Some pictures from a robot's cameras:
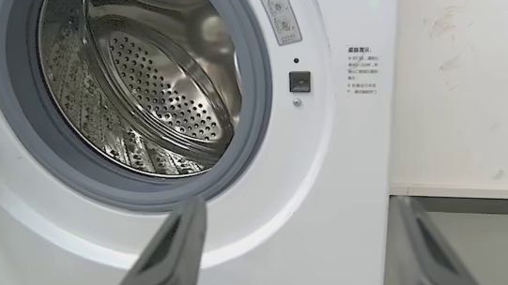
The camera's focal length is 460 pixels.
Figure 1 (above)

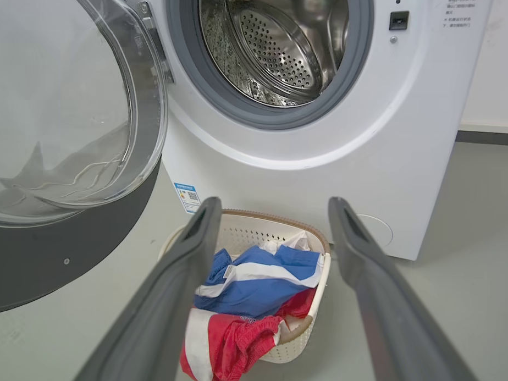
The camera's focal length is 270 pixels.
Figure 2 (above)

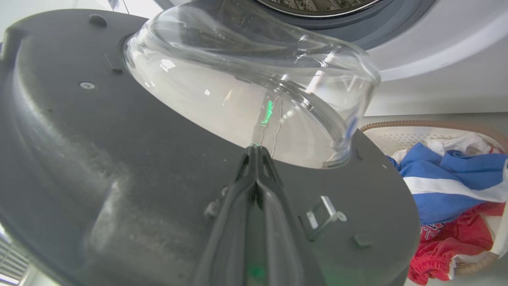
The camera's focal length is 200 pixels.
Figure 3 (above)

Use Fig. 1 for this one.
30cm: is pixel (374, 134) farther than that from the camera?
Yes.

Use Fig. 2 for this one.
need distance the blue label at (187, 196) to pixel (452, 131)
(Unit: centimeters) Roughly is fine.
62

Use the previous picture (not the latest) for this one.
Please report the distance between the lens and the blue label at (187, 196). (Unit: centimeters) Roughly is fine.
76

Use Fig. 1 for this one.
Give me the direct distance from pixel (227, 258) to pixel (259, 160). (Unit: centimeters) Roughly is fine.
14

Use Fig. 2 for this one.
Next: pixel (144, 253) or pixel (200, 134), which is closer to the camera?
pixel (200, 134)

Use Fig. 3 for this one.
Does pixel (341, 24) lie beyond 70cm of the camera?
No.

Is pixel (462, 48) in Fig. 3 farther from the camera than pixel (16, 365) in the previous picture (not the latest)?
No.

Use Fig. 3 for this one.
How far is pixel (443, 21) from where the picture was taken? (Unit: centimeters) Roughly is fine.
23

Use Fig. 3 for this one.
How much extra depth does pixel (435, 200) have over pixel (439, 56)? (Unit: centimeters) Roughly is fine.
7

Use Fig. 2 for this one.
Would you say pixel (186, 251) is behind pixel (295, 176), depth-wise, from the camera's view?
No.

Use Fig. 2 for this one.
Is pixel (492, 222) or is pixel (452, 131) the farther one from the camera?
pixel (492, 222)

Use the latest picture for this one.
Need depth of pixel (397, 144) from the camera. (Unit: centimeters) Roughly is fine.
48

